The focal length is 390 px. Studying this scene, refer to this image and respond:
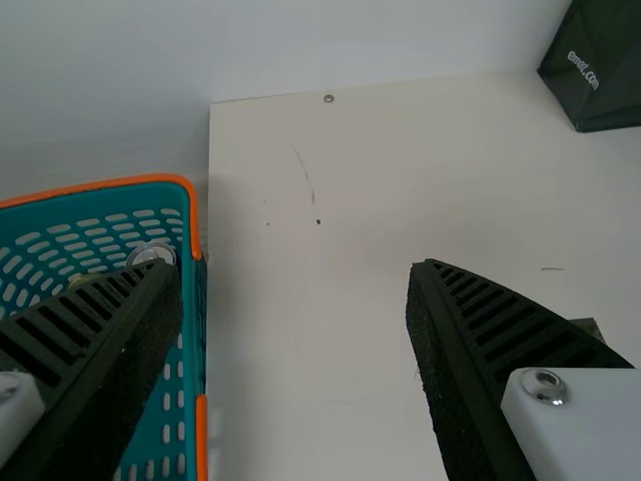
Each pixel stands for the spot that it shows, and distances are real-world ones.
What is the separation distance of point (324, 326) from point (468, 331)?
12.21 inches

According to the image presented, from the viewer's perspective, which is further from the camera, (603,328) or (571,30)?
(571,30)

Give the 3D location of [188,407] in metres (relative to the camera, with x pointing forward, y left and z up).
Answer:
(0.296, 0.101, -0.132)

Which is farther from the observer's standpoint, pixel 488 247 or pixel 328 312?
pixel 488 247

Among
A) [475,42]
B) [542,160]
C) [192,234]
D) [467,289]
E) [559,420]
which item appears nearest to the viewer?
[559,420]

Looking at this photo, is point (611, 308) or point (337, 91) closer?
point (611, 308)

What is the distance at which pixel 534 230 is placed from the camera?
1.428 ft

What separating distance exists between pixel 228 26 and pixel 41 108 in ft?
0.935

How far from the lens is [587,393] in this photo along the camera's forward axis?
2.56 inches

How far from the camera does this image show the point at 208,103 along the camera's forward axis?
55.3 centimetres

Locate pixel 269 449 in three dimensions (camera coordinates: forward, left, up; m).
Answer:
(0.335, 0.044, -0.185)

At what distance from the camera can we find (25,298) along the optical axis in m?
0.466

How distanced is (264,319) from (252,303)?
0.072 feet

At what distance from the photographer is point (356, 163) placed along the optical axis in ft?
1.608

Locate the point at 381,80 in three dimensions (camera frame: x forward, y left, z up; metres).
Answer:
(0.557, -0.087, 0.220)

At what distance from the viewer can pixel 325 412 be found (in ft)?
1.143

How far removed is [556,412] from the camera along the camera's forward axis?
6.2 centimetres

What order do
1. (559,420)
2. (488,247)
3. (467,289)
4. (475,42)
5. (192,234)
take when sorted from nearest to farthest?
1. (559,420)
2. (467,289)
3. (192,234)
4. (488,247)
5. (475,42)

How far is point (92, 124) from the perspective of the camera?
0.557 m

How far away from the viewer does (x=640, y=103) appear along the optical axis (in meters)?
0.480

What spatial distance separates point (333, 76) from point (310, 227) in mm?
235

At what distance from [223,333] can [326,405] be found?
0.397ft

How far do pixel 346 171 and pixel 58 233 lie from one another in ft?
1.170
